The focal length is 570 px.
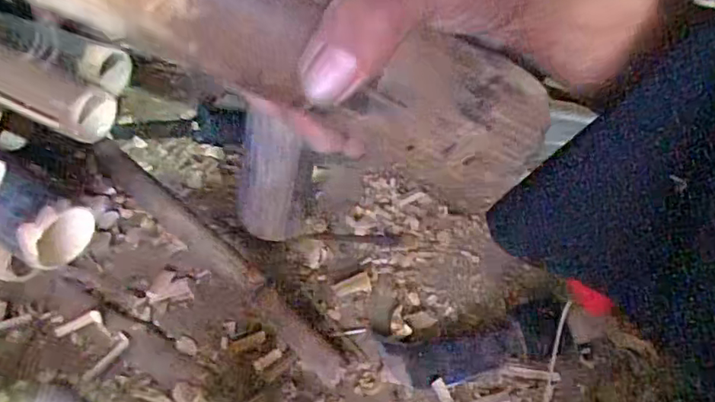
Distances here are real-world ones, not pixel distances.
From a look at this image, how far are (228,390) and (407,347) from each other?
0.17m

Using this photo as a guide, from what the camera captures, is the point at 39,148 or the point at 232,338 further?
the point at 39,148

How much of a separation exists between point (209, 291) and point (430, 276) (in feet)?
0.74

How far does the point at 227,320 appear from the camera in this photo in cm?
55.1

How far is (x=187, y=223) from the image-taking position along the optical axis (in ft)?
1.75

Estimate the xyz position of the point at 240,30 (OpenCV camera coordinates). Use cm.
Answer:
(-3.8, -5.5, 18.3)

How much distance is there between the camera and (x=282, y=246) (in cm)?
60.1

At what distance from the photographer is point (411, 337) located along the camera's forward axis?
1.789 feet

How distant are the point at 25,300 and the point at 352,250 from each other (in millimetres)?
332

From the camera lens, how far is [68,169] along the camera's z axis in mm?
625

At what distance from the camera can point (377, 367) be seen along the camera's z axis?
1.730 ft

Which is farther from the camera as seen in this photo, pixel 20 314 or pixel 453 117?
pixel 20 314

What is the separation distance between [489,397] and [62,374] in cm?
38.9

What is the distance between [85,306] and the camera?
555 mm

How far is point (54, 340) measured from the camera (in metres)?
0.54

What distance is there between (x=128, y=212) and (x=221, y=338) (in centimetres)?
18.8

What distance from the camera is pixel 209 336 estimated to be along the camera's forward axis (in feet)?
1.77

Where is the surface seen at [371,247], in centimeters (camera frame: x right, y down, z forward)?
(1.5, 5.0, 61.2)

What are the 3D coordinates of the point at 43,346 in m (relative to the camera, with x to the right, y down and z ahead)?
(-0.295, 0.136, 0.532)

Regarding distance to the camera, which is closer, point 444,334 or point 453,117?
point 453,117

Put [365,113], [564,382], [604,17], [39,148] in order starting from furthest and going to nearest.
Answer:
[39,148]
[564,382]
[604,17]
[365,113]

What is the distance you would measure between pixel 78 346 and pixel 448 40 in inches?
18.65

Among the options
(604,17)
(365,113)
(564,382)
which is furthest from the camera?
(564,382)
